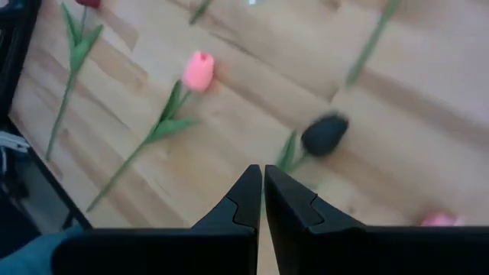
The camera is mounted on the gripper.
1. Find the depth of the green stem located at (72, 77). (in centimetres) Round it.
44 centimetres
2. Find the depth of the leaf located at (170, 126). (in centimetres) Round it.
33 centimetres
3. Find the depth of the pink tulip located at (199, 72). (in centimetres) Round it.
28 centimetres
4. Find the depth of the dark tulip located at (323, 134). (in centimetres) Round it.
23 centimetres
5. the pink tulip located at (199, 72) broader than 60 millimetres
no
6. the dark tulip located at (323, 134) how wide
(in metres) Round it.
0.03 metres
